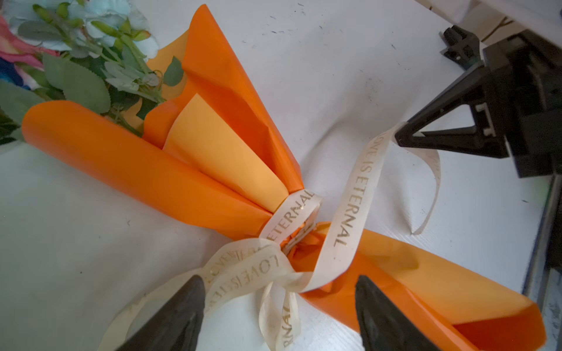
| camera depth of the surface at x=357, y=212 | 13.8 cm |
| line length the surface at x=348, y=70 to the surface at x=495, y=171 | 26.4 cm |
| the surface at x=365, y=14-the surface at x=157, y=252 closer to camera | the surface at x=157, y=252 |
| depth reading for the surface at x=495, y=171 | 29.2 cm |
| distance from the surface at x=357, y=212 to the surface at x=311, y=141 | 15.5 cm |
